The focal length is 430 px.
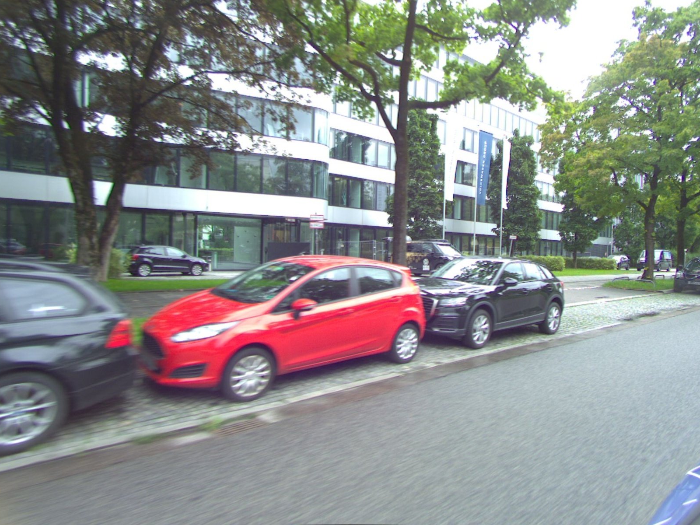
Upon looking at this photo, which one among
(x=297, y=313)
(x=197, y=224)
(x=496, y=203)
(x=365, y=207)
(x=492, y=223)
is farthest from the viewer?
(x=492, y=223)

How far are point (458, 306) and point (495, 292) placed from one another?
3.14ft

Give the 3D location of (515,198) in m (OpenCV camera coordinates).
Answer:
(15.20, -5.69, 39.82)

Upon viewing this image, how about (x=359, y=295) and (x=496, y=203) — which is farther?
(x=496, y=203)

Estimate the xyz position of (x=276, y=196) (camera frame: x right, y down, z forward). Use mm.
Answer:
(-4283, -3742, 25468)

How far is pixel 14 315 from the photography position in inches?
131

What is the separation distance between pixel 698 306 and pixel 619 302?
2.54 metres

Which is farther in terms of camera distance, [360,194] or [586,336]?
[360,194]

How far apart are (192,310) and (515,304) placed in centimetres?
563

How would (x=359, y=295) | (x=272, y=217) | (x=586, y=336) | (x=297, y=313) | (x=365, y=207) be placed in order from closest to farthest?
(x=297, y=313) → (x=359, y=295) → (x=586, y=336) → (x=272, y=217) → (x=365, y=207)

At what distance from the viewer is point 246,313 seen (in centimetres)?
462

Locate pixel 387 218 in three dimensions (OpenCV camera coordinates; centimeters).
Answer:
(259, -294, 2994)

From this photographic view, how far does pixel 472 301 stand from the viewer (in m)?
7.11

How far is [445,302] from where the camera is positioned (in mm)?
7097

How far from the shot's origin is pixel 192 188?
2356 cm

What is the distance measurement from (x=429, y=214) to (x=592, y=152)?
12.3 m

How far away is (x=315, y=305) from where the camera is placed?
515 centimetres

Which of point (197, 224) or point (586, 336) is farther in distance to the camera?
point (197, 224)

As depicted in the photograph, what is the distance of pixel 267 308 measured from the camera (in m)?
4.78

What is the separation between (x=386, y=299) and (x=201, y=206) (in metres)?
20.2

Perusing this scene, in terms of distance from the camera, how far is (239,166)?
93.1ft

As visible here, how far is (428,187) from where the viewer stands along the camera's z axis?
2857 cm

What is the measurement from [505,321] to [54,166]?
1317 cm
